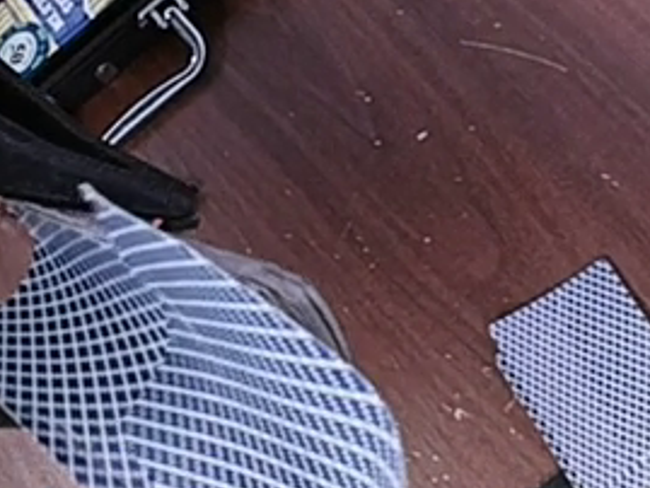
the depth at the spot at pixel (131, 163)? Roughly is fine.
171 mm
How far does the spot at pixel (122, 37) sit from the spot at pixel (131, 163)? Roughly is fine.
270 mm
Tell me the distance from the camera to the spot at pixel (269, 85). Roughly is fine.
414 mm
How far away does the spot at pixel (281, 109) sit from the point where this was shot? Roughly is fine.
408 mm
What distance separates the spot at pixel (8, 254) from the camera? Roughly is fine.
423 mm
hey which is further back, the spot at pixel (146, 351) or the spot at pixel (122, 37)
the spot at pixel (122, 37)
